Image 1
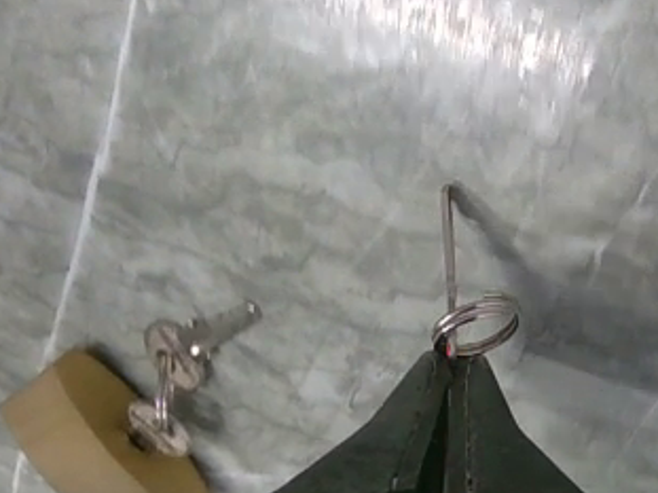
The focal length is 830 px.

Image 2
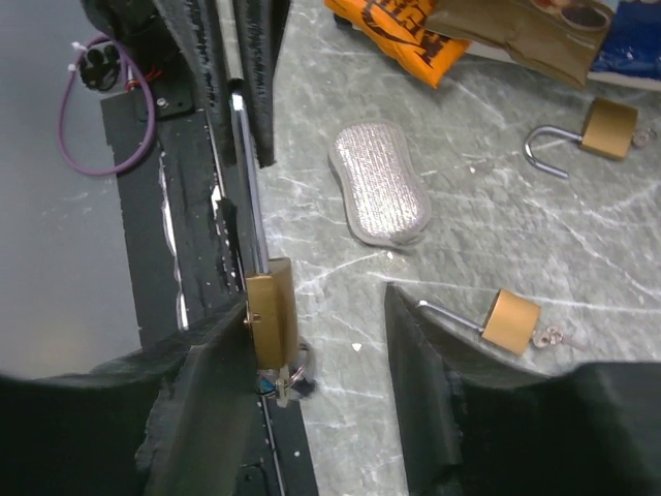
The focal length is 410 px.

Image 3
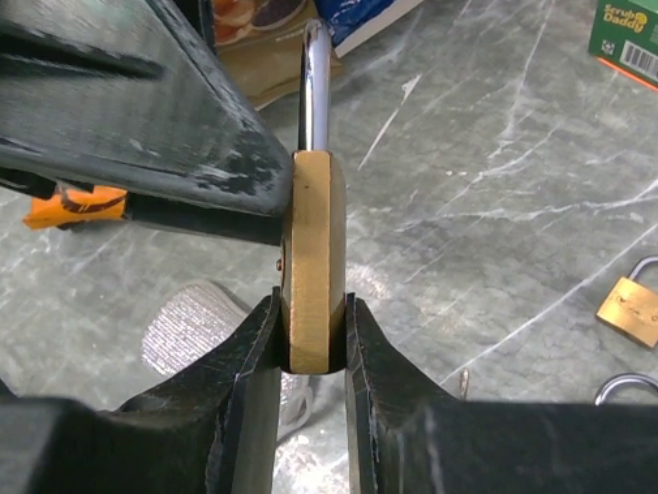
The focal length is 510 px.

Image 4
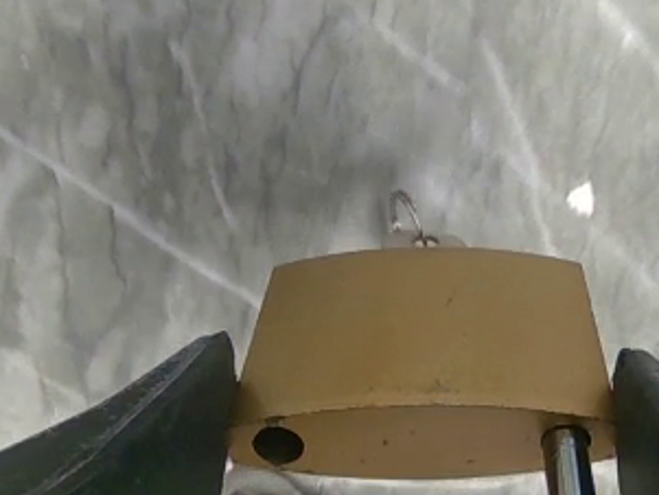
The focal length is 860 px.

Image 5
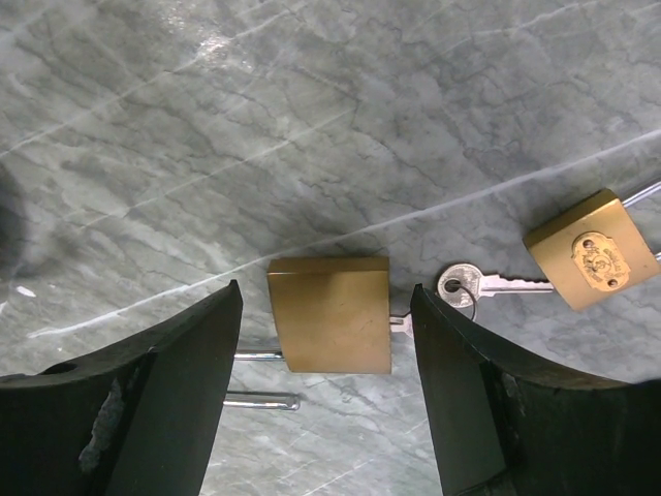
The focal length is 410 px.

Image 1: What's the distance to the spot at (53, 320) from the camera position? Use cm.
It's 24.5 centimeters away.
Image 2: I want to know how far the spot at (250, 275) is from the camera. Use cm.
11.2 centimeters.
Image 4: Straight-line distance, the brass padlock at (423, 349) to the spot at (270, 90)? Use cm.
About 9.6 centimeters apart.
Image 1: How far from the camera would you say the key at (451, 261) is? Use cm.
Depth: 15.3 centimeters.
